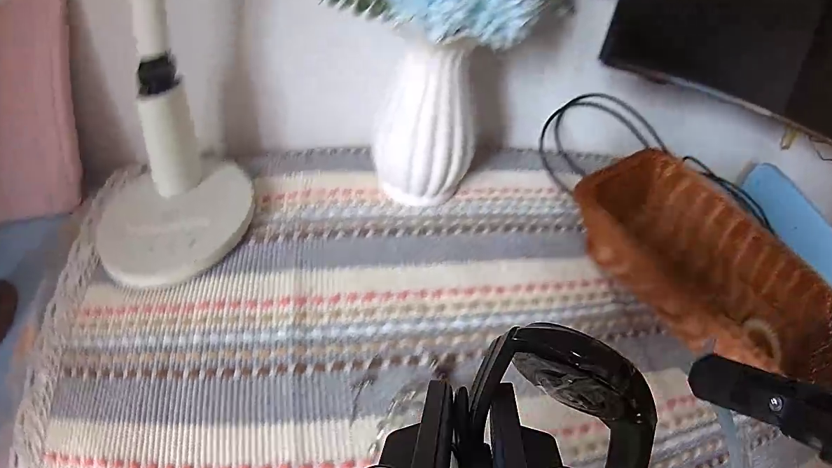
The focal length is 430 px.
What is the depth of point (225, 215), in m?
0.321
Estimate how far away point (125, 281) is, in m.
0.264
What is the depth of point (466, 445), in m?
0.115
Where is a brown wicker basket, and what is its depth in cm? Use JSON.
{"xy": [726, 286], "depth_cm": 38.2}
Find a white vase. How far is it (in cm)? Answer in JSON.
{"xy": [422, 147], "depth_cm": 33.7}
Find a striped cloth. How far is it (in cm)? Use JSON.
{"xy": [255, 377], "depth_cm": 25.2}
